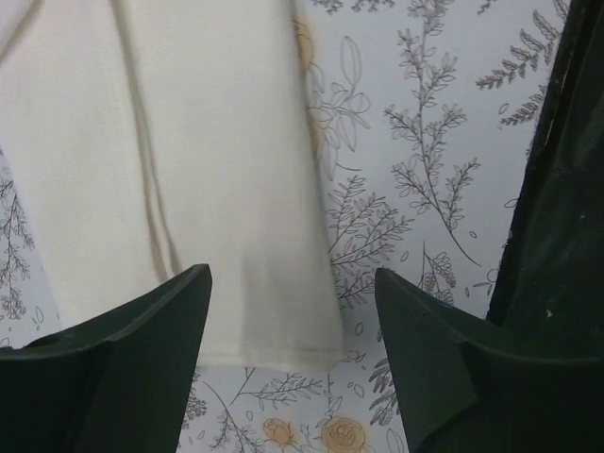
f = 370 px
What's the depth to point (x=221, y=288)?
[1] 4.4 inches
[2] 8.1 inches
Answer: 2
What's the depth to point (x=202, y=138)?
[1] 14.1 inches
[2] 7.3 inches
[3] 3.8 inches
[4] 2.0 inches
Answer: 2
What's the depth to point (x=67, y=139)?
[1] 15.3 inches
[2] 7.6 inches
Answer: 2
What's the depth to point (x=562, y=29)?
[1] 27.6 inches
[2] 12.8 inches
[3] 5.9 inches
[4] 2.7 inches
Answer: 3
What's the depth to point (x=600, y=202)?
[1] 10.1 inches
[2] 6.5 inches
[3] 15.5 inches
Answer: 2
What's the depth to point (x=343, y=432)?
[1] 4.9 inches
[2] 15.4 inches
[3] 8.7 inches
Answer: 3
